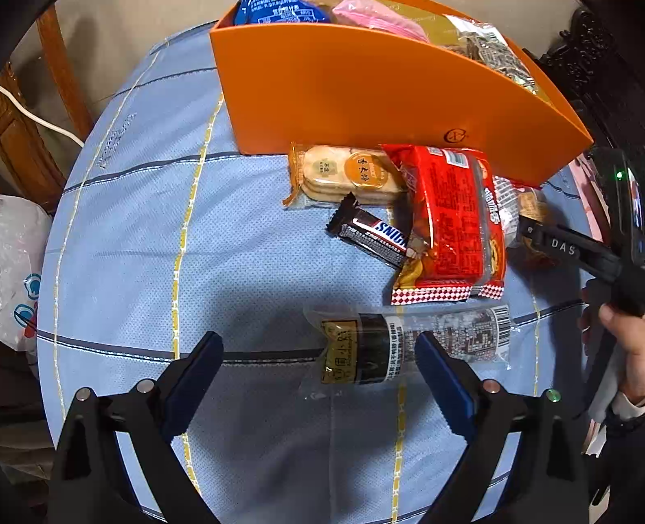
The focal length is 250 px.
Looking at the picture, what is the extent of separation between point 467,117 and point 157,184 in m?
0.25

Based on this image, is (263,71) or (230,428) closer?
(263,71)

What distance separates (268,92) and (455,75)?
11.1 centimetres

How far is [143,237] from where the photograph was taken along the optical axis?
6.33 inches

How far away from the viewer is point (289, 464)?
129 mm

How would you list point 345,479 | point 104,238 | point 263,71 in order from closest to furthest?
point 263,71, point 345,479, point 104,238

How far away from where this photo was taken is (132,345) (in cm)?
13.9

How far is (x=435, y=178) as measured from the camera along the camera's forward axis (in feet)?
0.43

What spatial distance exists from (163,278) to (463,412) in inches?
7.49

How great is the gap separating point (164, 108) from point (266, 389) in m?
0.29

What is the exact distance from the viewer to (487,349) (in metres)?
0.14

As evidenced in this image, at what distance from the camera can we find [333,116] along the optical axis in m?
0.14

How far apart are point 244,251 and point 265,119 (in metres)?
0.09

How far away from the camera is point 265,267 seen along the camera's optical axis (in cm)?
16.3

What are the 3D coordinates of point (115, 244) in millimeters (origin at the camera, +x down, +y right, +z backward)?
(-16, -174, -157)

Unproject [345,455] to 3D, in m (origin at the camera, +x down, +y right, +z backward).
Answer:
(0.132, 0.017, -0.134)

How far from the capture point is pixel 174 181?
0.17 meters

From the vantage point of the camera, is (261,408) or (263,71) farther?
(261,408)

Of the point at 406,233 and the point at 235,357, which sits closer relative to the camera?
the point at 235,357

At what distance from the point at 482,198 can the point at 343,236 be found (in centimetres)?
9.9

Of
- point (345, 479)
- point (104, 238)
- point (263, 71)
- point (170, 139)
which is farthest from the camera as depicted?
point (170, 139)

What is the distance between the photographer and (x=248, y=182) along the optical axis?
179mm

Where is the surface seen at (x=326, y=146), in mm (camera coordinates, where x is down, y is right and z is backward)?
(-84, 3, -169)
